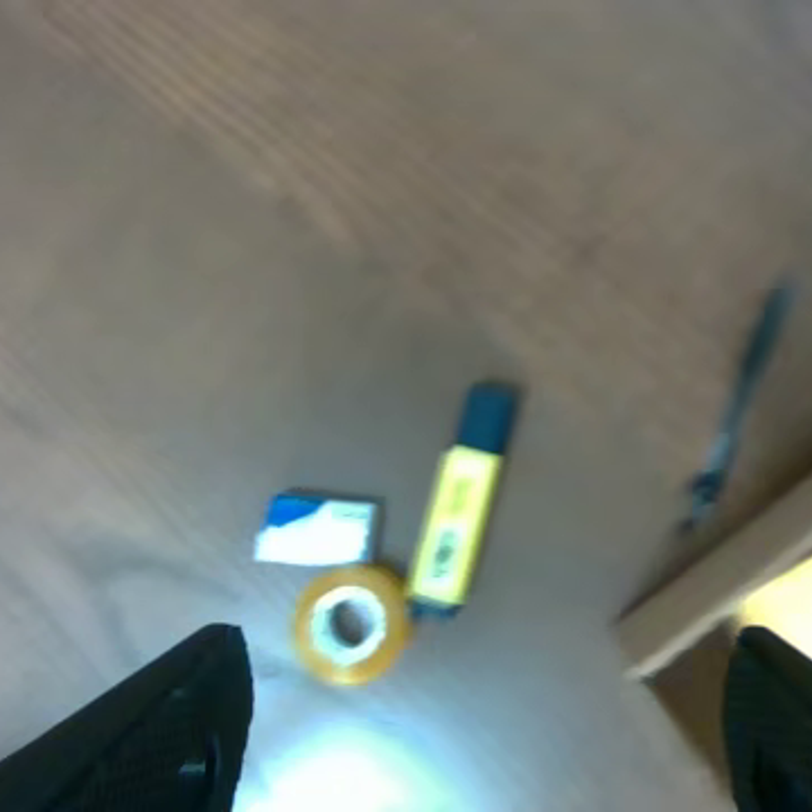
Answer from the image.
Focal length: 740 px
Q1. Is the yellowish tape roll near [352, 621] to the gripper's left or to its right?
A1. left

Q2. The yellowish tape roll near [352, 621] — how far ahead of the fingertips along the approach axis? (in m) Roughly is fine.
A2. roughly 0.21 meters

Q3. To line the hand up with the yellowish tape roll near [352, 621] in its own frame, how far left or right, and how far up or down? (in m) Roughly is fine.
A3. 0.06 meters to the left / 0.18 meters down

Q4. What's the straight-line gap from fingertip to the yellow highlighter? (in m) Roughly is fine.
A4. roughly 0.26 meters

